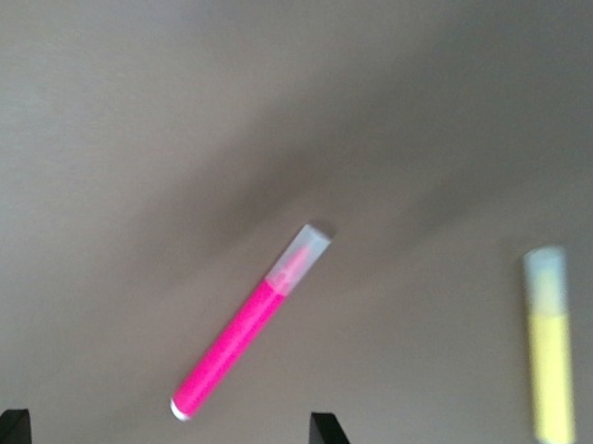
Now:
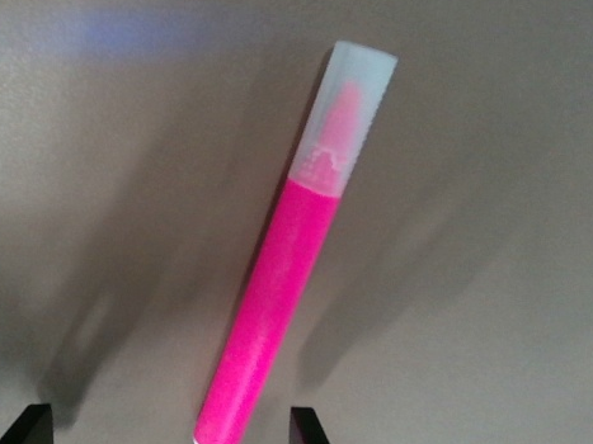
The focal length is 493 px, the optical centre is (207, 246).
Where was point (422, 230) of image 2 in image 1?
[329, 321]
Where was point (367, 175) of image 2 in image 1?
[306, 284]
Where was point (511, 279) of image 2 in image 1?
[373, 366]
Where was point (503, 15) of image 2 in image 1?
[391, 232]
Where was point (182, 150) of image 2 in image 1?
[220, 243]
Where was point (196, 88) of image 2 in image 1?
[236, 218]
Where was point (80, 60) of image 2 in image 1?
[189, 191]
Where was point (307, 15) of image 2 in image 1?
[297, 204]
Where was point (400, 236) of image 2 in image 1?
[316, 321]
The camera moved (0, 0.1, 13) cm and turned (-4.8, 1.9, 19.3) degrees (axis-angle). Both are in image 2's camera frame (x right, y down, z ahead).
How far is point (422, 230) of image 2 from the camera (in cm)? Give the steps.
Match in image 1: (329, 321)
Lens distortion: small
Corrected for the turn = (329, 321) rotated by (4.8, -1.9, -19.3) degrees = (322, 238)
Disparity in x = 322 - 422 = -100 px
Pixels from centre = 322 - 207 = 115 px
Depth = (focal length × move right - pixels from centre × move ahead) / disparity = (493 × 0 - 115 × 13) / (-100) = (0 - 1495) / (-100) = -1495 / (-100) = 14.9 cm
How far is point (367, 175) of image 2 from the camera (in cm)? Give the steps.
Match in image 1: (306, 284)
Lens distortion: small
Corrected for the turn = (306, 284) rotated by (4.8, -1.9, -19.3) degrees = (289, 211)
Disparity in x = 289 - 367 = -78 px
Pixels from centre = 289 - 207 = 82 px
Depth = (focal length × move right - pixels from centre × move ahead) / disparity = (493 × 0 - 82 × 13) / (-78) = (0 - 1066) / (-78) = -1066 / (-78) = 13.7 cm
